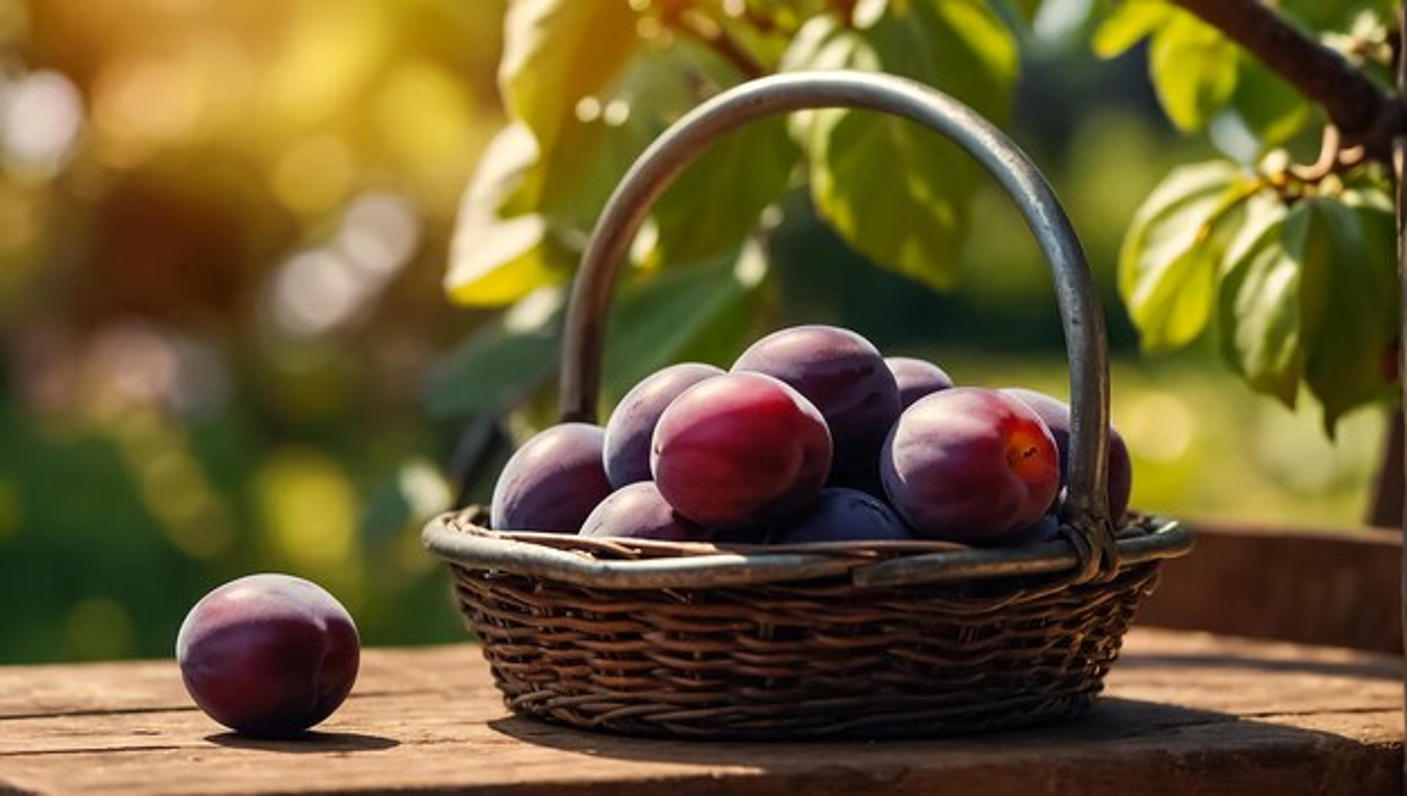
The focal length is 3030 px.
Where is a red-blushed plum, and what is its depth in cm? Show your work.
Location: (268, 655)
Edges: (176, 653), (358, 655)
Span in the image = sqrt((358 - 176)^2 + (655 - 653)^2) = 182 px
Actual span ≈ 4.9 cm
Distance = focal length * actual span / span in the image = 3030 * 4.9 / 182 = 81.6 cm
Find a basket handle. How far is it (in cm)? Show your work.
Location: (951, 127)
Edges: (637, 163), (1104, 356)
Span in the image = sqrt((1104 - 637)^2 + (356 - 163)^2) = 505 px
Actual span ≈ 13.5 cm
Distance = focal length * actual span / span in the image = 3030 * 13.5 / 505 = 81.0 cm
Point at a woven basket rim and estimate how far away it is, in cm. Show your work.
Location: (772, 561)
Edges: (428, 547), (1183, 554)
Span in the image = sqrt((1183 - 428)^2 + (554 - 547)^2) = 755 px
Actual span ≈ 18.9 cm
Distance = focal length * actual span / span in the image = 3030 * 18.9 / 755 = 75.9 cm
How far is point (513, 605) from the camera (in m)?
0.823
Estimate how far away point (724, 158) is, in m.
1.014
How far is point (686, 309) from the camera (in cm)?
104.3
